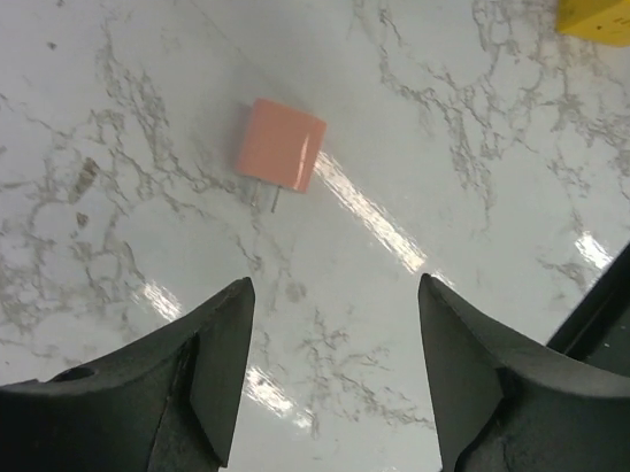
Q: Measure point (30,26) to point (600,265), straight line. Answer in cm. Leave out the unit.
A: 40.0
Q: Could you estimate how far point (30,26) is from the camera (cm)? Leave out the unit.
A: 23.9
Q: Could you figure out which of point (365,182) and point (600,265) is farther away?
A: point (600,265)
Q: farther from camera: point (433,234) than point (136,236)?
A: Yes
